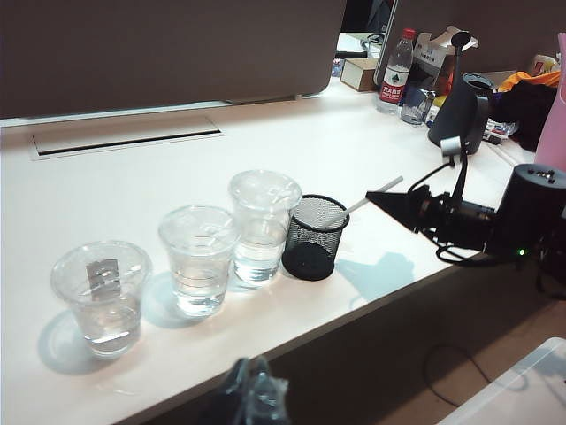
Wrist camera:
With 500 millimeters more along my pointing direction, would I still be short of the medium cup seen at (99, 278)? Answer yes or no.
no
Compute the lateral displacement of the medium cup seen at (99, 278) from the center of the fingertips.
Lining my fingers up with the medium cup seen at (99, 278) takes a sideways move of 0.194 meters to the left.
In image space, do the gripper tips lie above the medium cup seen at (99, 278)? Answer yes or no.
No.
